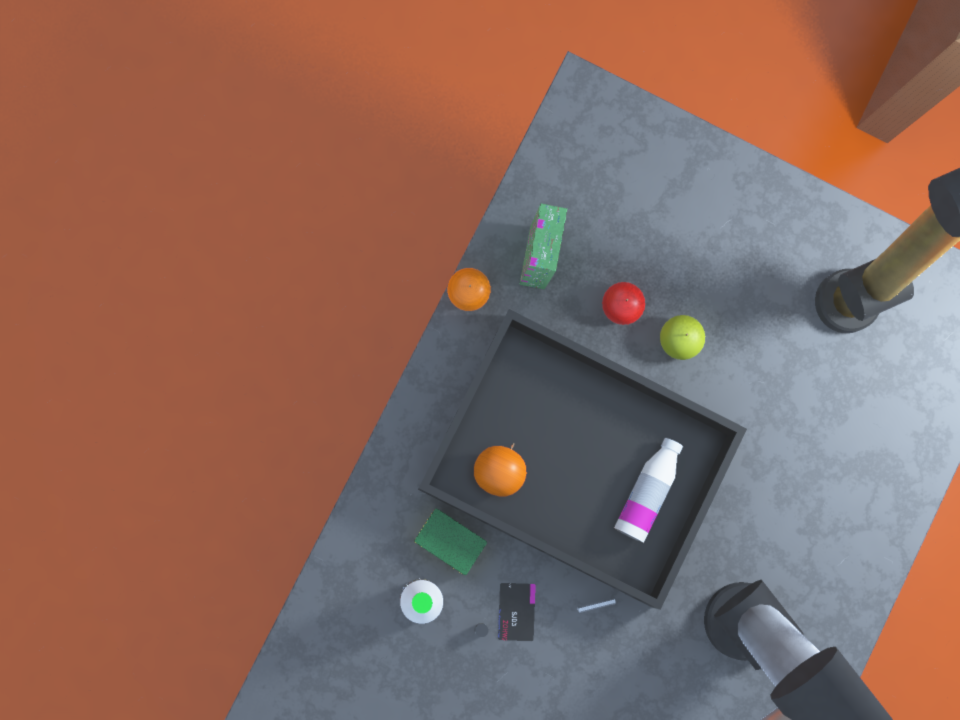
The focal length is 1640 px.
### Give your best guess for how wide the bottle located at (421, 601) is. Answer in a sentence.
I'd put it at 6 centimeters.

